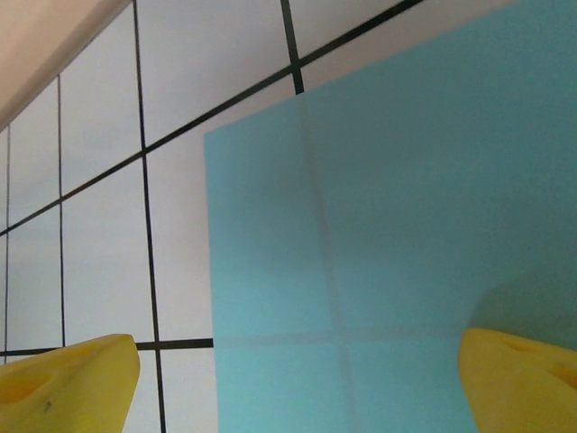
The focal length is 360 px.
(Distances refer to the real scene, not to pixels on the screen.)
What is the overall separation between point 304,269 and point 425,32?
0.278 ft

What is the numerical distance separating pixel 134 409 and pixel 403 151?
6.92 inches

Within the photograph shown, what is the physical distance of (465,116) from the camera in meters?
0.099

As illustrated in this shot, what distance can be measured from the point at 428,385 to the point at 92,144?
0.741 feet

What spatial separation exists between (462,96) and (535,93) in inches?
0.67

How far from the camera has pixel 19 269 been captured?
278 millimetres

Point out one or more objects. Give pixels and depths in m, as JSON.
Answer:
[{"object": "sheet", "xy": [388, 226], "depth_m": 0.110}]

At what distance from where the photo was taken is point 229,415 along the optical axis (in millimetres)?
141

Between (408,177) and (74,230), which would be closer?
(408,177)

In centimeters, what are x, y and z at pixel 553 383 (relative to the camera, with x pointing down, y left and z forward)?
(2.9, -4.8, 6.3)

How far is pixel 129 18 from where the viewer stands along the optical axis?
21.0 centimetres

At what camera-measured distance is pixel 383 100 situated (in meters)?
0.114

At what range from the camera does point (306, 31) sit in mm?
134

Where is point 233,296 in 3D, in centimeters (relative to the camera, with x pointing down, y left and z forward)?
(3.1, 2.2, 14.4)

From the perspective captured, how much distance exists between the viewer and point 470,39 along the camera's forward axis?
0.100 metres

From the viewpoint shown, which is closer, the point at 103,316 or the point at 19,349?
the point at 103,316

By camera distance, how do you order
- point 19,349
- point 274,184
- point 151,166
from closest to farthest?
1. point 274,184
2. point 151,166
3. point 19,349

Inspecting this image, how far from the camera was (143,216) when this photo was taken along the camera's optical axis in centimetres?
18.5
